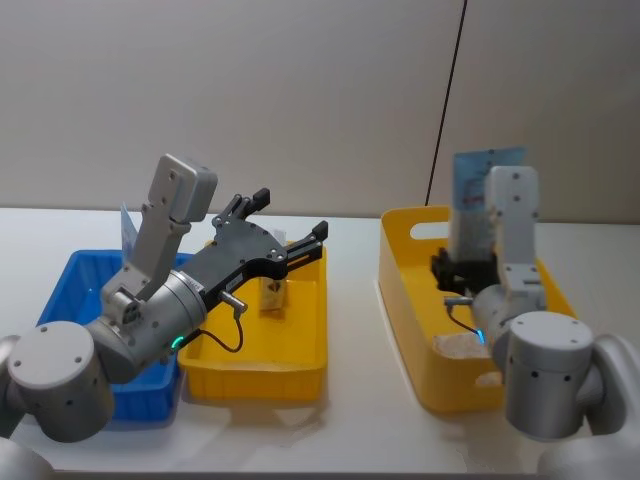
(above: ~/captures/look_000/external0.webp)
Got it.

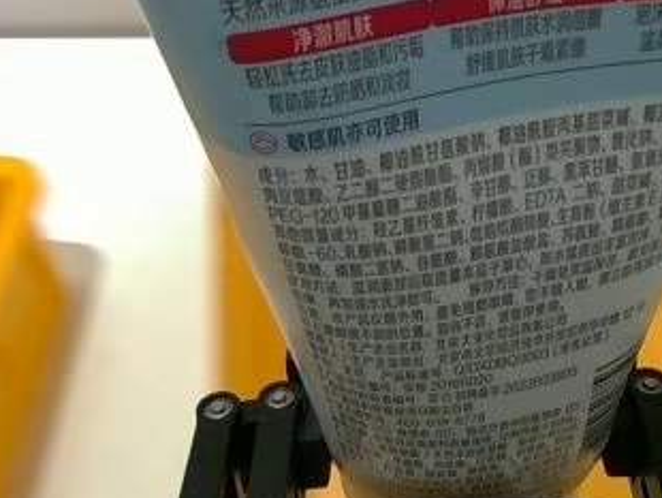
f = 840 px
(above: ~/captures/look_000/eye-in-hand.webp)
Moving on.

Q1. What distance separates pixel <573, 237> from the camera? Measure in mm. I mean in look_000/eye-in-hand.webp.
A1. Pixel <573, 237> sits about 98 mm away.

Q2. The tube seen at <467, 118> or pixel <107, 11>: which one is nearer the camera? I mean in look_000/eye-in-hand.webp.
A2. The tube seen at <467, 118> is nearer the lens.

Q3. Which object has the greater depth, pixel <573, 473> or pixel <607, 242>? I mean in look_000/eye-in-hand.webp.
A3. The more distant is pixel <573, 473>.

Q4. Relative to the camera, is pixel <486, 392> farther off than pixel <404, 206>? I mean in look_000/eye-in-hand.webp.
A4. yes

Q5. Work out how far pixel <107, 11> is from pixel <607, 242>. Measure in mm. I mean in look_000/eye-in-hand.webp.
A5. I get 467 mm.

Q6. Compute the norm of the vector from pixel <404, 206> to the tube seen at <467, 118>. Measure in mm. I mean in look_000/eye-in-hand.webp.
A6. They're about 13 mm apart.

